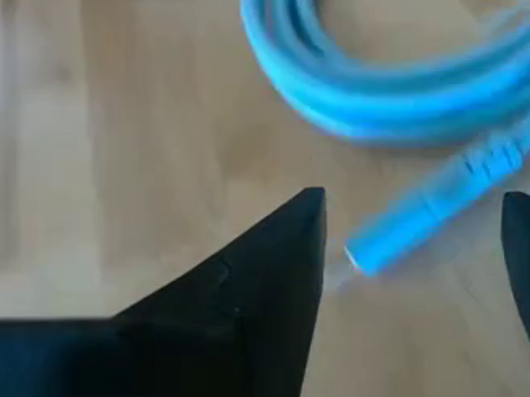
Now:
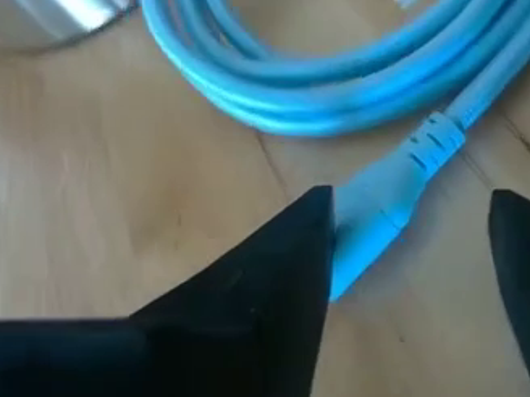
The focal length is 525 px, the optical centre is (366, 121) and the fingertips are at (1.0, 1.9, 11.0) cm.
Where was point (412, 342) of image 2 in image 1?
[445, 318]
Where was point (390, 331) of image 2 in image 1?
[425, 305]
